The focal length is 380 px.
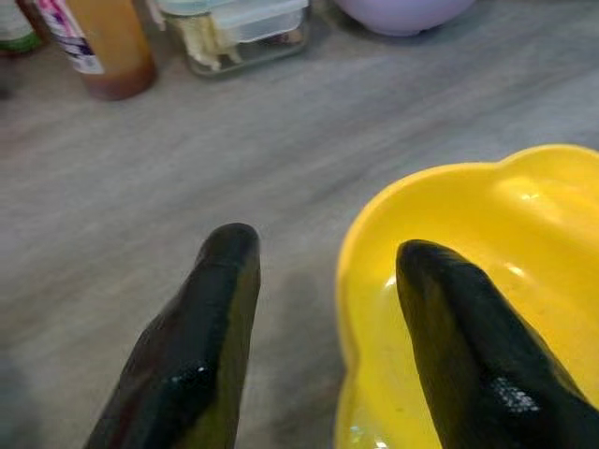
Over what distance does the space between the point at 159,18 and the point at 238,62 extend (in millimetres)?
55

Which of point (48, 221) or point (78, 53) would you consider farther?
point (78, 53)

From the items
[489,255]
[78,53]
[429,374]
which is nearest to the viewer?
[429,374]

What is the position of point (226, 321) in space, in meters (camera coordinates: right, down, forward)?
(-0.013, 0.016, 0.063)

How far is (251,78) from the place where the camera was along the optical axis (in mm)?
264

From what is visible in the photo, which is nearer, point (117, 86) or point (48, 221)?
point (48, 221)

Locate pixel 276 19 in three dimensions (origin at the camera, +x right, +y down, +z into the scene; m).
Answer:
(-0.018, -0.129, 0.237)

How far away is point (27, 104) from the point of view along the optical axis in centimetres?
25.6

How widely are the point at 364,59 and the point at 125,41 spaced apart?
0.159 metres

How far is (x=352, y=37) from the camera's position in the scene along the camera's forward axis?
0.288m

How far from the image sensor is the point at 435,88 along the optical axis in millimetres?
249

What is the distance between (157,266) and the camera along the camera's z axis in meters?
0.180

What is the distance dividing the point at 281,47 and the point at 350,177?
0.431ft

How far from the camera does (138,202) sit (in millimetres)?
204

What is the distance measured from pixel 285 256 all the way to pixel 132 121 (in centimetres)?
14.5

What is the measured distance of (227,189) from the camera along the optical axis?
20.7cm

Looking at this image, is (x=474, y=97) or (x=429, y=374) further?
(x=474, y=97)

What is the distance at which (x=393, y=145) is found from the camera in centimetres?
22.1

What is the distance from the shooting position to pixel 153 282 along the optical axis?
0.574 ft

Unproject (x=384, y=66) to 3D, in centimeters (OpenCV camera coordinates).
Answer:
(5.6, -11.1, 26.5)

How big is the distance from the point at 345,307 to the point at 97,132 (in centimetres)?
20.1

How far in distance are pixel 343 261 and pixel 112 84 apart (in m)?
0.211

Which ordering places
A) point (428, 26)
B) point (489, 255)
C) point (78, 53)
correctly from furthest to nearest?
point (428, 26)
point (78, 53)
point (489, 255)
